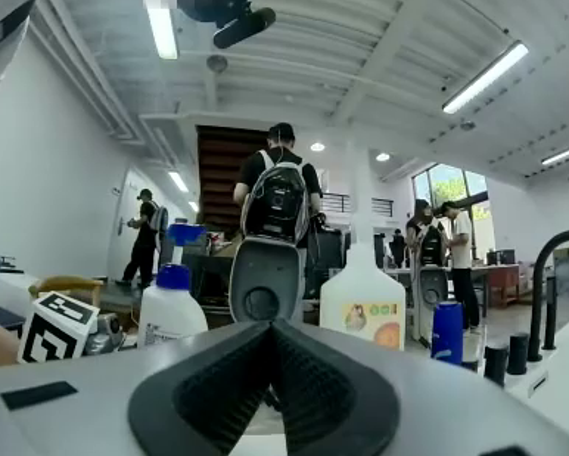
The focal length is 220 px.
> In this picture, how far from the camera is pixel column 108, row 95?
around 1.81 meters
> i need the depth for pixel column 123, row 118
around 2.34 meters
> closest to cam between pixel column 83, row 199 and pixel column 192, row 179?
pixel column 83, row 199
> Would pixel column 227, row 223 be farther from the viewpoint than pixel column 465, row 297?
yes
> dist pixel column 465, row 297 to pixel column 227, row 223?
around 3.97 meters
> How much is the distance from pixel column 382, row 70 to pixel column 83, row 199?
around 3.82 meters
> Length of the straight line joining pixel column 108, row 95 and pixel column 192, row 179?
around 2.83 meters
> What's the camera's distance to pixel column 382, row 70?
around 1.81 meters
